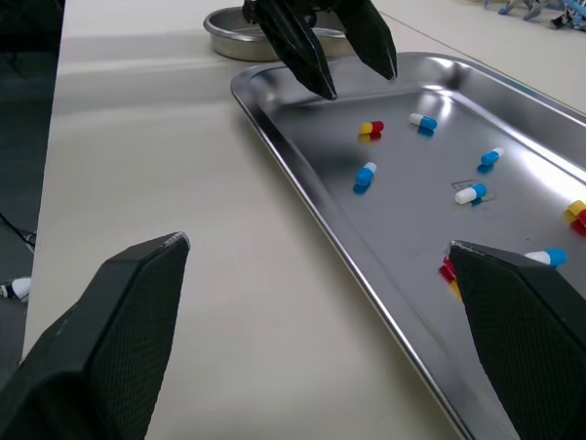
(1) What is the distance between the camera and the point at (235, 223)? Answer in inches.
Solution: roughly 7.5 in
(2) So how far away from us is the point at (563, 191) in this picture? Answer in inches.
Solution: roughly 8.9 in
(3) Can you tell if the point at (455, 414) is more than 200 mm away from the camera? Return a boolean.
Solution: false
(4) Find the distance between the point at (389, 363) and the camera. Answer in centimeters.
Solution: roughly 13.9 cm
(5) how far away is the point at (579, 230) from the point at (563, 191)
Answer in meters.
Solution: roughly 0.035 m
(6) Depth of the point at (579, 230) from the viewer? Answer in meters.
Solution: roughly 0.201 m
